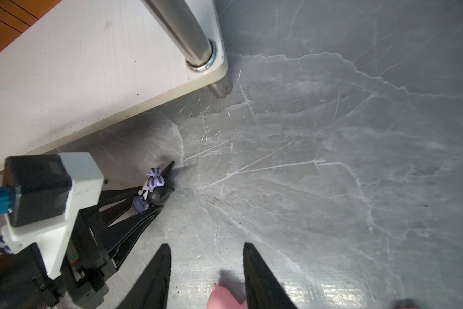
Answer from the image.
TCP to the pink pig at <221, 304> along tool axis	1.1 in
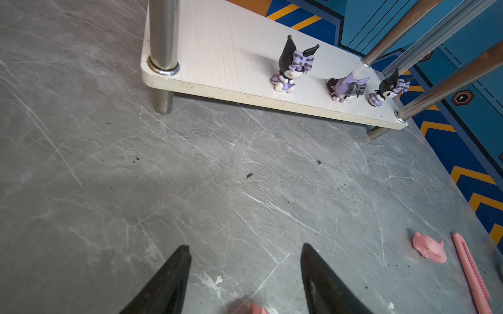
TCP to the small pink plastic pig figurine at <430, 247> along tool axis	5.1 in
